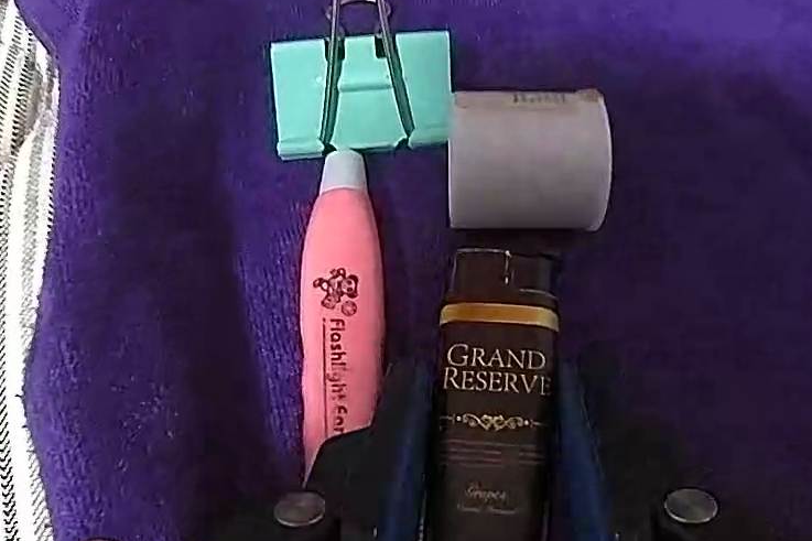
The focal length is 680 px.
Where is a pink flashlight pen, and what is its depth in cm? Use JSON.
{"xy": [339, 291], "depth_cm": 12.7}
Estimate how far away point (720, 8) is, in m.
0.198
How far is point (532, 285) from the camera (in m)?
0.130
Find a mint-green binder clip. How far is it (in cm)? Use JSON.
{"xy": [356, 93], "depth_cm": 15.0}
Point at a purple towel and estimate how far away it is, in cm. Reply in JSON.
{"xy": [723, 214], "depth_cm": 15.9}
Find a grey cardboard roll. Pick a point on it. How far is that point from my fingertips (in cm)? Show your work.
Where the fingertips would meet: pixel (489, 383), depth ~ 13.1 cm
Grey cardboard roll: pixel (530, 161), depth ~ 13.1 cm
Forward = object depth - fingertip depth = 13.1 - 13.1 = 0.0 cm
Right of the fingertips ~ 0.8 cm
Down from the fingertips ~ -4.4 cm
Distance = sqrt(forward**2 + right**2 + down**2) = sqrt(0.0**2 + 0.8**2 + (-4.4)**2) = 4.5 cm
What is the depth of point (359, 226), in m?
0.134
